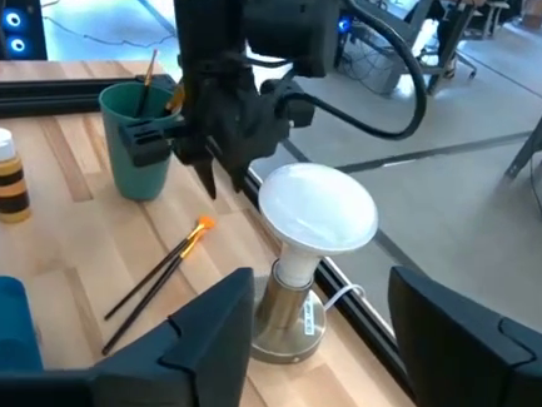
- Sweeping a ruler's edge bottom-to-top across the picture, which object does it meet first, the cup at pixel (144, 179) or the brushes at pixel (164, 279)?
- The brushes
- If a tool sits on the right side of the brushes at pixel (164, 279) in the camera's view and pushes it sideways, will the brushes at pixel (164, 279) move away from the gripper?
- Yes
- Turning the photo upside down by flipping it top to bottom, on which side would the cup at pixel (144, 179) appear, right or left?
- Left
